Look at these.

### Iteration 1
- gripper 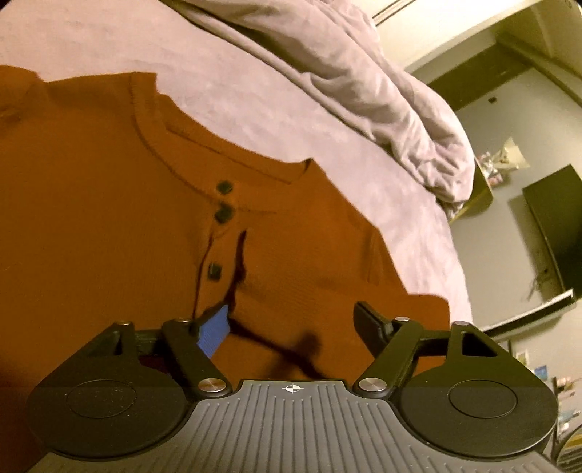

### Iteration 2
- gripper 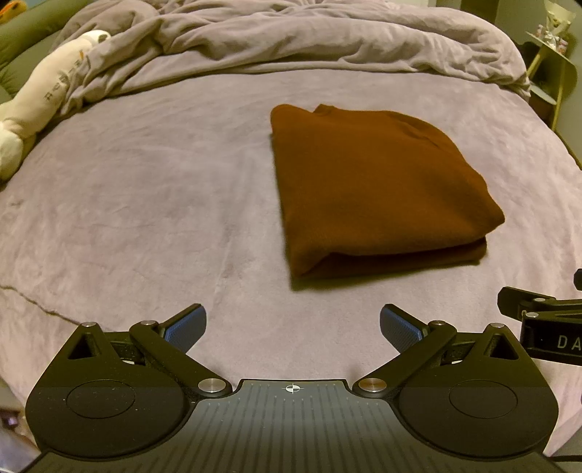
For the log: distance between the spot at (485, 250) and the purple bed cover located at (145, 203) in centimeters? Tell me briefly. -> 41.1 cm or so.
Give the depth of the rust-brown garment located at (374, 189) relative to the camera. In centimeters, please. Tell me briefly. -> 24.0 cm, roughly.
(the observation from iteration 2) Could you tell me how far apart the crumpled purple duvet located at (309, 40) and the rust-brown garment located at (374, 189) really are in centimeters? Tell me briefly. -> Somewhere around 47.4 cm.
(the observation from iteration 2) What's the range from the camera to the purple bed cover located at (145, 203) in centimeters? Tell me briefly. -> Maybe 31.8 cm.
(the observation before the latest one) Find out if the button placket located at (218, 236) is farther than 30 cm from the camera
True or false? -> False.
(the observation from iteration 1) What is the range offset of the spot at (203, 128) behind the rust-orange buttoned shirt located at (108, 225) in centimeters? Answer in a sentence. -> The spot at (203, 128) is farther by 8.2 cm.
